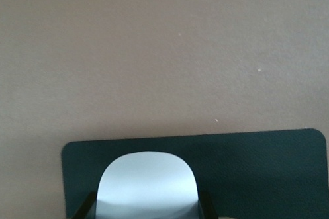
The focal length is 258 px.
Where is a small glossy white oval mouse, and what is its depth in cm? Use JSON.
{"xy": [145, 199], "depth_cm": 14.4}
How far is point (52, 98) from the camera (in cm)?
21.2
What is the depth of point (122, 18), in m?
0.20
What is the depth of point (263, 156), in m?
0.20
